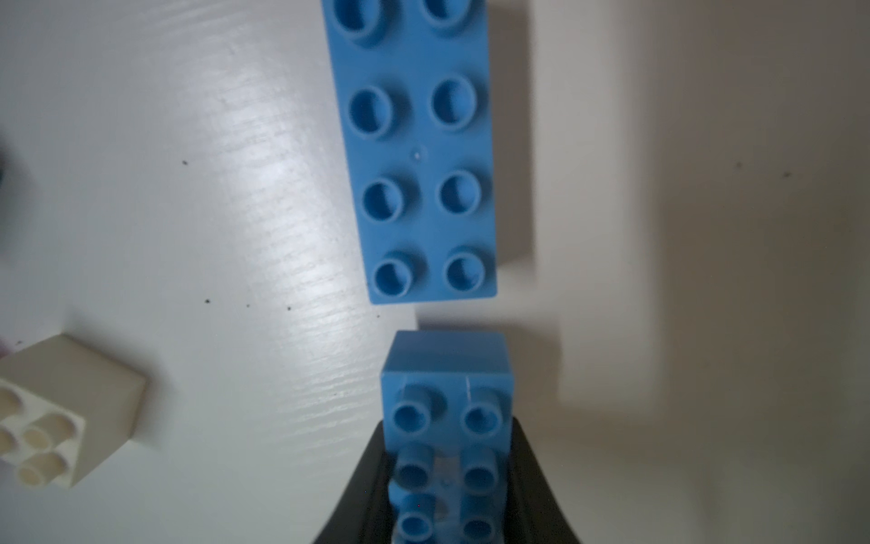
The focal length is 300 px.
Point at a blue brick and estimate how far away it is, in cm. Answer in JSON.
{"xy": [445, 376], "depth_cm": 7.2}
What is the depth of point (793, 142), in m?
0.079
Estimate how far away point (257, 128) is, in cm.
8.0
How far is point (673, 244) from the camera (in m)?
0.087
